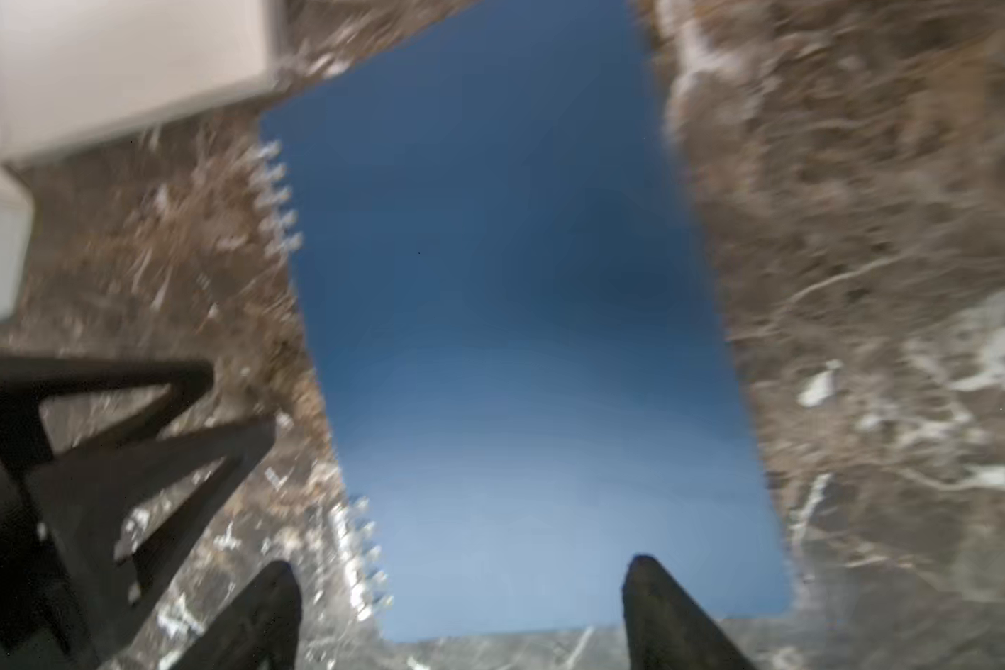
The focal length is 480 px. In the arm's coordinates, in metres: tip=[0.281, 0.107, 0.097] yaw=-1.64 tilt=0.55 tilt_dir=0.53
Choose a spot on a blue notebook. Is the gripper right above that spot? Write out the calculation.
Blue notebook: at (545, 440)
Spot straight below the gripper: (539, 455)
Offset right in the image ≈ 0.002 m
Offset up in the image ≈ 0.006 m
Image right, in the arm's axes = (cos(yaw), sin(yaw)) = (cos(-1.64), sin(-1.64)) = (-0.069, -0.998)
Image up, in the arm's axes = (-sin(yaw), cos(yaw)) = (0.998, -0.069)
Move = offset right × image right + offset up × image up = 0.002 × (-0.069, -0.998) + 0.006 × (0.998, -0.069) = (0.006, -0.002) m
Target = tip + move = (0.281, 0.107) + (0.006, -0.002) = (0.287, 0.105) m
Distance to move = √(0.006² + (-0.002)²) = 0.006 m
Lined up (within 0.02 m)? 0.006 < 0.02, so yes
